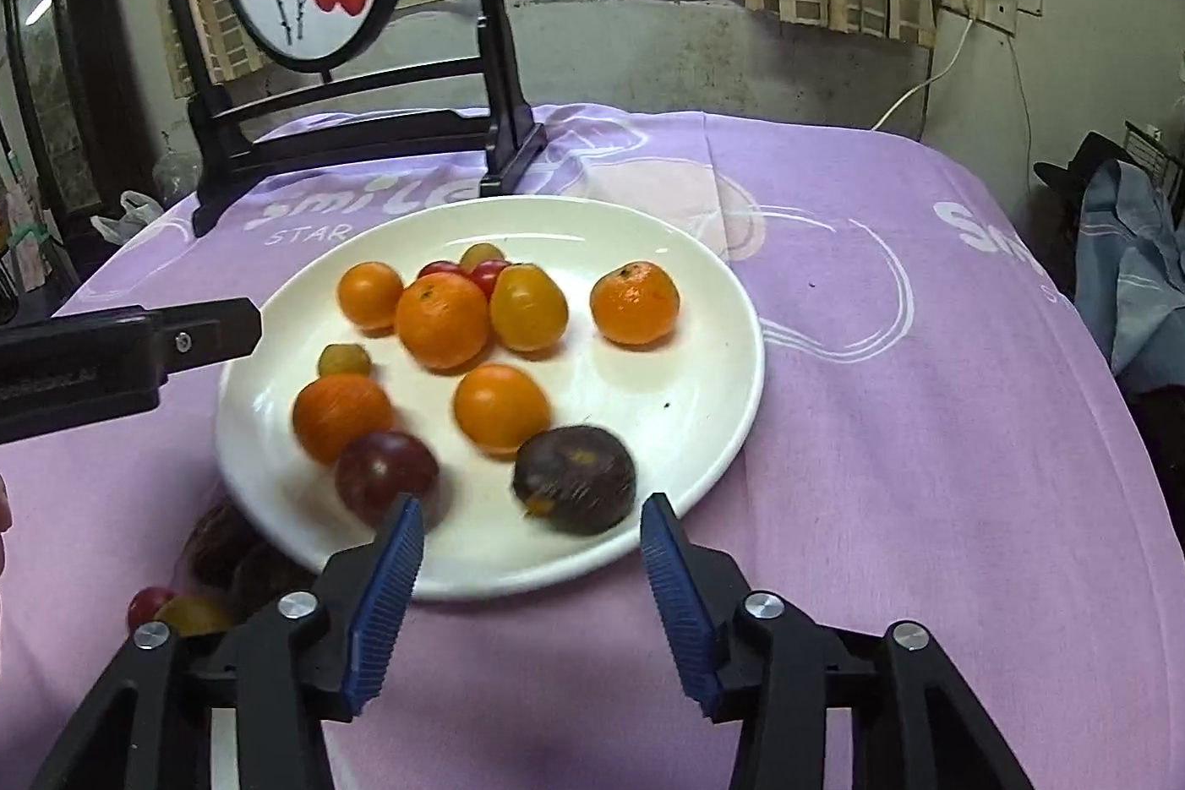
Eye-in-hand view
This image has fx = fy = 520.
What's the actual width across the dark purple passion fruit near x=574, y=481?
=> 4.2 cm
closer one? the dark purple passion fruit near x=574, y=481 / the white plate near x=709, y=424
=> The dark purple passion fruit
Distance, the white plate near x=709, y=424 to the yellow-green fruit near x=343, y=358?
=> 16.5 cm
